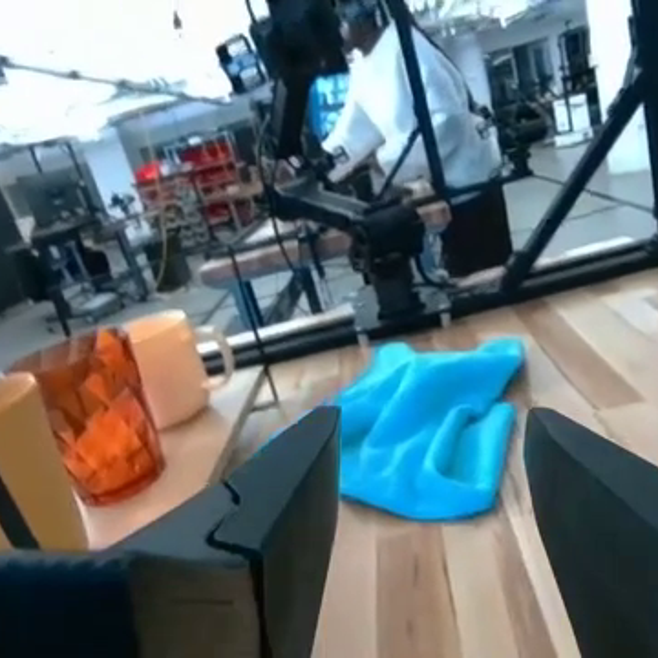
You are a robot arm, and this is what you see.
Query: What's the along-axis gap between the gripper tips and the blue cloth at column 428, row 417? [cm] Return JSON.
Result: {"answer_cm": 35.1}
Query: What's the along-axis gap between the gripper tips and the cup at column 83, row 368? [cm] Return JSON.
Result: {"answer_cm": 28.0}
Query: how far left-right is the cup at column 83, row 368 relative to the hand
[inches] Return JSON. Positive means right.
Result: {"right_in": -8.8}
